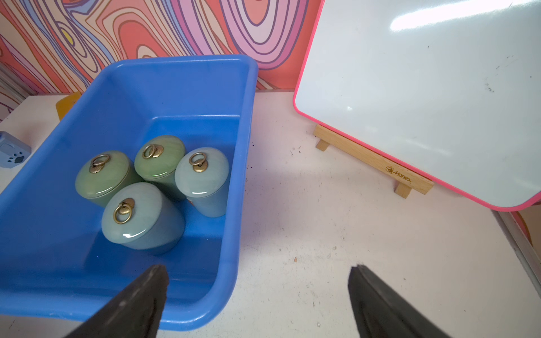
Toward the tea canister located at x=141, y=218, the green canister located at x=158, y=156 must move in the image in this vertical direction: down.
Increasing the gripper's distance from the green canister located at x=158, y=156 requires a lateral move to the right.
In order to be centred horizontally, the tea canister located at x=141, y=218 would have to be shifted to the right.
